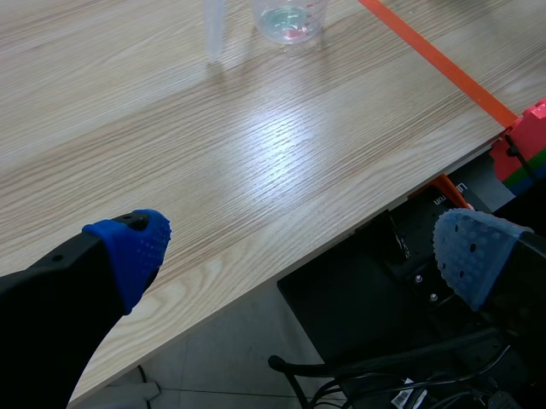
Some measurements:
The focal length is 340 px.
Q: How big is the depth gap between the measuring jug at (290, 17) and the surface at (192, 294)? Use m. Number only.
A: 0.08
Q: Going by depth from the camera, is the surface at (262, 140) the nearer one relative to the surface at (483, 246)?
A: no
Q: Depth of the surface at (171, 273) from the viewer? Use m. Number only.
A: 0.25
Q: How far away from the viewer does the surface at (386, 361) sit? Use m. Number only.
A: 0.40
Q: Which one is closer up, the surface at (358, 216) or the surface at (427, 43)?
A: surface at (358, 216)
